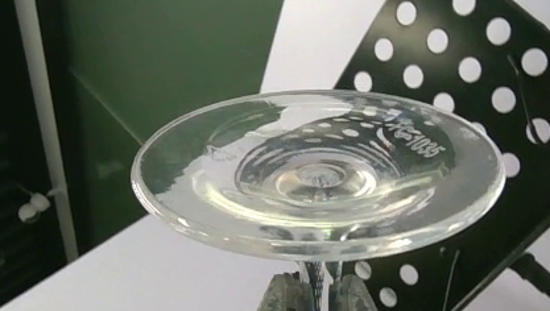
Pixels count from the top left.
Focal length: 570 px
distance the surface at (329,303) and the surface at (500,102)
The surface at (329,303) and the surface at (500,102) are 439mm apart.
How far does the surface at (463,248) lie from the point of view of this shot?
The z-distance from the camera to the surface at (463,248) is 556mm.
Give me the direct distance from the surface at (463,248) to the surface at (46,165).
In the real scene, the surface at (463,248) and the surface at (46,165) are separated by 2128mm, point to point.
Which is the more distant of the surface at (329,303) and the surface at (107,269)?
Checking the surface at (329,303) against the surface at (107,269), the farther from the camera turns out to be the surface at (107,269).
